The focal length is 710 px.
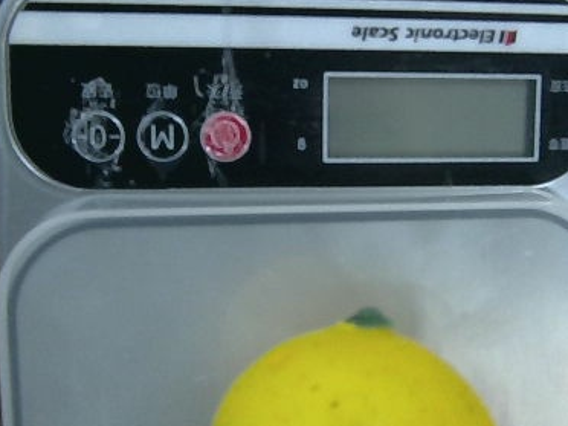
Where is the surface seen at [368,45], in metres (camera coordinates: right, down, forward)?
(0.022, -0.043, 0.181)

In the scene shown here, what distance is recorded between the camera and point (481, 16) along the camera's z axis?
18.3 centimetres

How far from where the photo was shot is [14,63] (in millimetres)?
178

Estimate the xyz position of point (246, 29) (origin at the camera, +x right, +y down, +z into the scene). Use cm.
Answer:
(-0.9, -4.6, 17.9)

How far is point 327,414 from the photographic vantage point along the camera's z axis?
14.4cm

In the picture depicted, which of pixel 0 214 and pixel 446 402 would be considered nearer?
pixel 446 402

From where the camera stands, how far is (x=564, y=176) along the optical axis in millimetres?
190

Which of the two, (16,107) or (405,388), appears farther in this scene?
(16,107)

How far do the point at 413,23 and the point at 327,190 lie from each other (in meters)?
0.049

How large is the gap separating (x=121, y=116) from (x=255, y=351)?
0.228ft

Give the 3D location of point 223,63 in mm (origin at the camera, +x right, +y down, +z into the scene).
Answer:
(-15, -38, 179)

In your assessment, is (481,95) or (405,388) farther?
(481,95)

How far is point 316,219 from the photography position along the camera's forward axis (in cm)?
18.4

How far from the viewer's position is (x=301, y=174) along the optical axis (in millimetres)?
184

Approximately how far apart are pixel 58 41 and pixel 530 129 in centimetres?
12.4

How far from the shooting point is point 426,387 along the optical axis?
0.154 metres

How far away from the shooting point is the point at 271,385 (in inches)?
6.10

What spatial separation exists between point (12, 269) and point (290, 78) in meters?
0.085

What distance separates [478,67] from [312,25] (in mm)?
46

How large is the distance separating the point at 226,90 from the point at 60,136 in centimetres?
4.3

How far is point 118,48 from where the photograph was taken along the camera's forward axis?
178 millimetres
